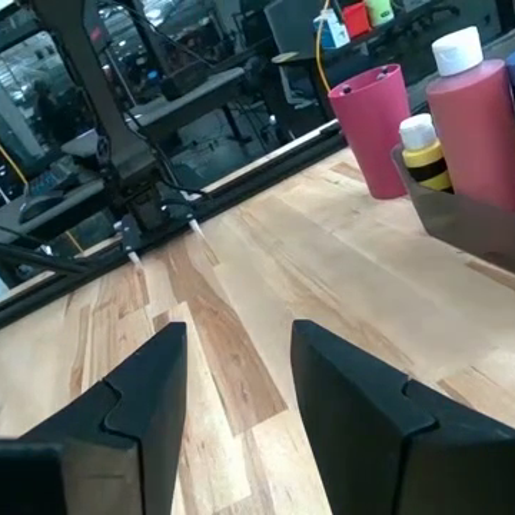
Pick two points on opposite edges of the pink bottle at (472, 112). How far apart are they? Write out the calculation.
Physical size ~ 12.3 cm
Opposite edges: (456, 31), (491, 204)
Apparent size = sqrt((491 - 456)**2 + (204 - 31)**2) = 177 px
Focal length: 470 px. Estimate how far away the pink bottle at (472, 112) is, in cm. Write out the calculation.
Depth = focal length * physical size / apparent size = 470 * 12.3 / 177 = 32.7 cm
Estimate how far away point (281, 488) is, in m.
0.275
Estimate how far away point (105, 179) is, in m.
0.707
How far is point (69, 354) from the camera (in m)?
0.565
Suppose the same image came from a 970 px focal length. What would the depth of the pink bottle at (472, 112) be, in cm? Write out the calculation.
Depth = focal length * physical size / apparent size = 970 * 12.3 / 177 = 67.4 cm
